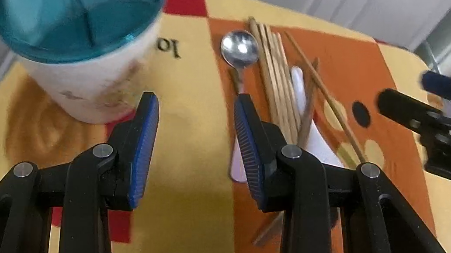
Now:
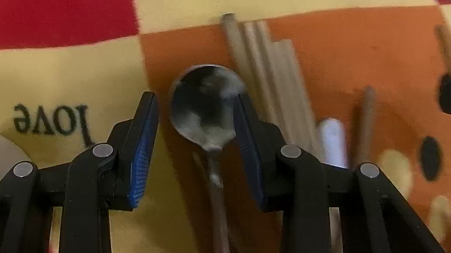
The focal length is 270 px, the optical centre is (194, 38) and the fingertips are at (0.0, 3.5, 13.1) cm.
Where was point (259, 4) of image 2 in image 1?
[266, 18]
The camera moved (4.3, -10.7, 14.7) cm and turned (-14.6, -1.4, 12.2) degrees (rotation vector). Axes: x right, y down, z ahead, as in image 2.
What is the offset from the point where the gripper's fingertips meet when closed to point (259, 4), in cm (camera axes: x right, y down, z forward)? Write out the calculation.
In image 1: (266, 18)
Lens distortion: small
Without the rotation = (266, 18) rotated by (14.6, 1.4, -12.2) degrees = (264, -71)
Parallax in y = -71 - 4 = -75 px
Pixels from centre = -71 - 38 = -109 px
Depth = (focal length * move down - pixels from centre * move ahead) / parallax = (270 * (-10.7) - (-109) * 14.7) / (-75) = (-2889 - (-1602.3)) / (-75) = -1286.7 / (-75) = 17.2 cm
Right of the camera ≈ 4.3 cm
Down from the camera ≈ -2.2 cm
From the fingertips = (right, down, depth) - fingertips = (4.3, -2.2, 17.2) - (0.0, 3.5, 13.1) = (4.3, -5.7, 4.1) cm
Would the fingertips close on that exact spot? no
